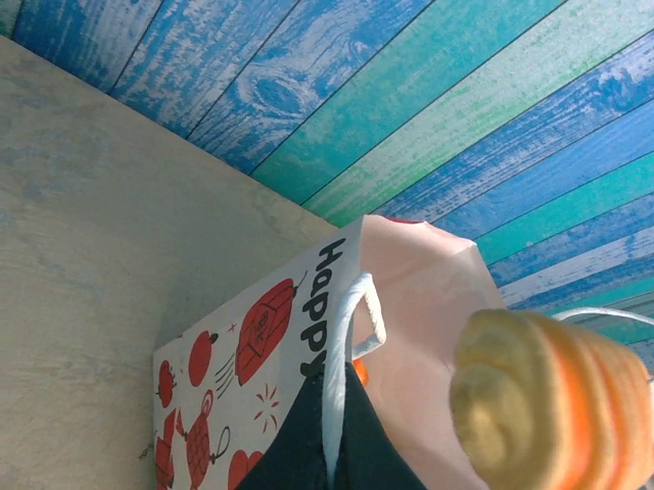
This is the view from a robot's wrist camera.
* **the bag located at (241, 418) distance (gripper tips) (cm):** 13.4
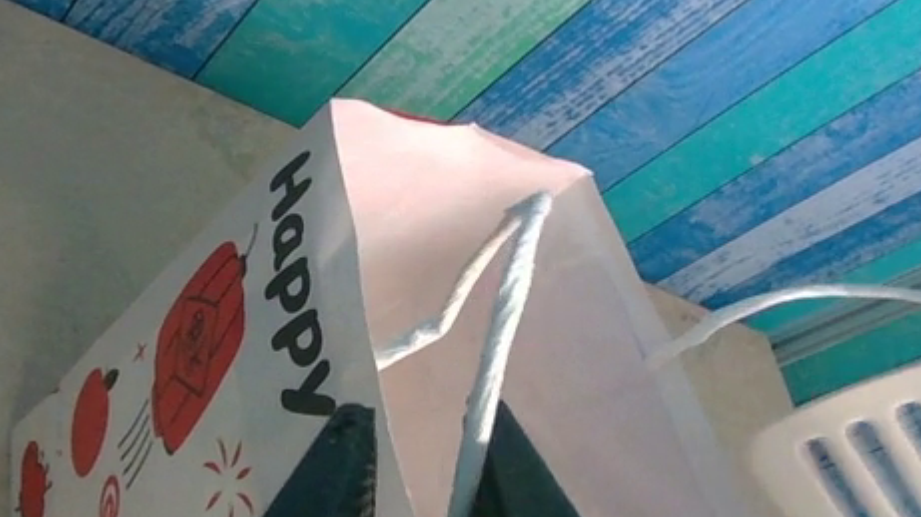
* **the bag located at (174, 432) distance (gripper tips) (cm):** 14.4
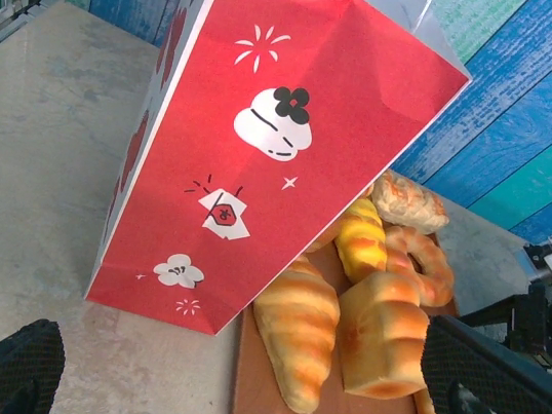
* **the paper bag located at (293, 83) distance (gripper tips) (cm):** 12.2
